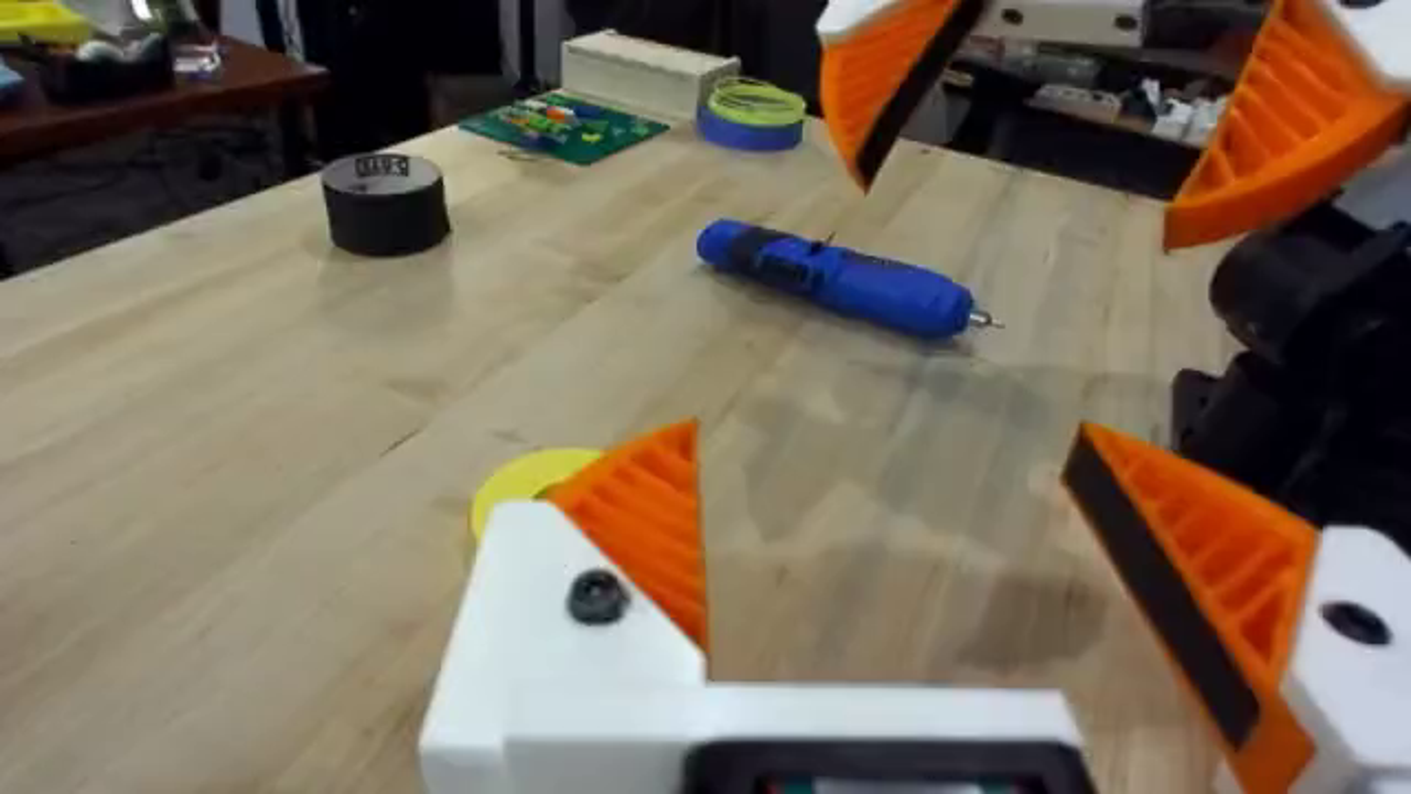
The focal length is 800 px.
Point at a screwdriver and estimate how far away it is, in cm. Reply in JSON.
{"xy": [838, 274], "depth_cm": 55.9}
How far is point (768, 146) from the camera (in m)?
0.852
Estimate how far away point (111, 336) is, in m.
0.472
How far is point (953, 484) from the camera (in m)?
0.441
